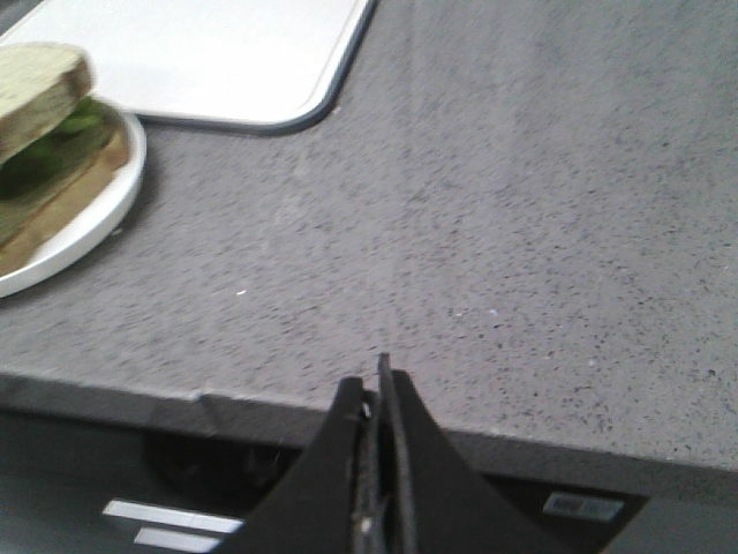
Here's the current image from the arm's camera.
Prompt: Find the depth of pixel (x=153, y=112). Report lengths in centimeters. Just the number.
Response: 40.5

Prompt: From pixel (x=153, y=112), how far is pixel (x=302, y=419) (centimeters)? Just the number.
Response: 25.8

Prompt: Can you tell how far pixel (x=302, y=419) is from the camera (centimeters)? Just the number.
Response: 26.5

